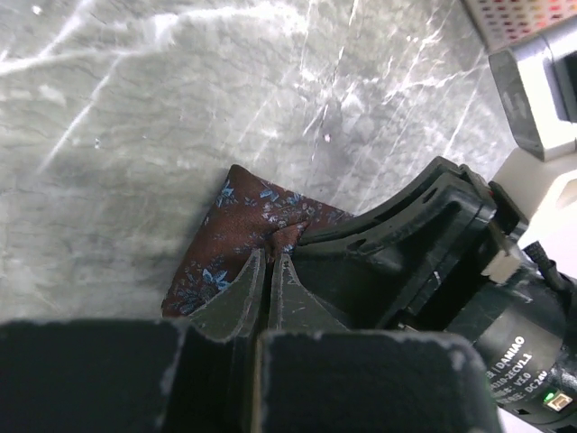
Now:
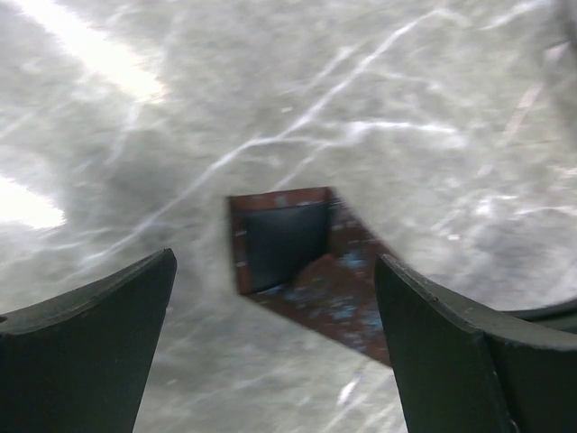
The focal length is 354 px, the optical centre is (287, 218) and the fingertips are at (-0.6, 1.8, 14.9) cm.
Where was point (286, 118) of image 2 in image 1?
[43, 24]
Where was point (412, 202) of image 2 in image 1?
[268, 108]
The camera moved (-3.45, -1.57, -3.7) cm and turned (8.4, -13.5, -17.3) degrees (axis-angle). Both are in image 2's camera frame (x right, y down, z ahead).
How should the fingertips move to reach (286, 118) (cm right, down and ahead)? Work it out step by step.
In image 1: (43, 24)
Lens distortion: small
With the camera's turn undone = (43, 24) rotated by (-8.4, 13.5, 17.3) degrees = (209, 61)
Disparity in x = 209 - 286 = -77 px
Pixels from centre = 209 - 287 = -78 px
Depth = (focal length × move right - pixels from centre × move ahead) / disparity = (354 × (-3.45) - (-78) × (-3.7)) / (-77) = (-1221.3 - 288.6) / (-77) = -1509.9 / (-77) = 19.6 cm
Right of the camera = (x - centre x) × depth / focal length = (286 - 287) × 19.6 / 354 = -0.1 cm
Down from the camera = (y - centre y) × depth / focal length = (118 - 218) × 19.6 / 354 = -5.5 cm
From the fingertips = (right, down, depth) - fingertips = (-0.1, -5.5, 19.6) - (-0.6, 1.8, 14.9) = (0.5, -7.3, 4.7) cm
Between the fingers? no
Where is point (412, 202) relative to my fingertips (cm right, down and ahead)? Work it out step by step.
In image 1: (268, 108)
Lens distortion: small
With the camera's turn undone = (268, 108) rotated by (-8.4, 13.5, 17.3) degrees = (376, 172)
Disparity in x = 376 - 412 = -36 px
Pixels from centre = 376 - 287 = 89 px
Depth = (focal length × move right - pixels from centre × move ahead) / disparity = (354 × (-3.45) - 89 × (-3.7)) / (-36) = (-1221.3 - (-329.3)) / (-36) = -892 / (-36) = 24.8 cm
Right of the camera = (x - centre x) × depth / focal length = (412 - 287) × 24.8 / 354 = 8.8 cm
Down from the camera = (y - centre y) × depth / focal length = (202 - 218) × 24.8 / 354 = -1.1 cm
From the fingertips = (right, down, depth) - fingertips = (8.8, -1.1, 24.8) - (-0.6, 1.8, 14.9) = (9.4, -2.9, 9.9) cm
Between the fingers? no
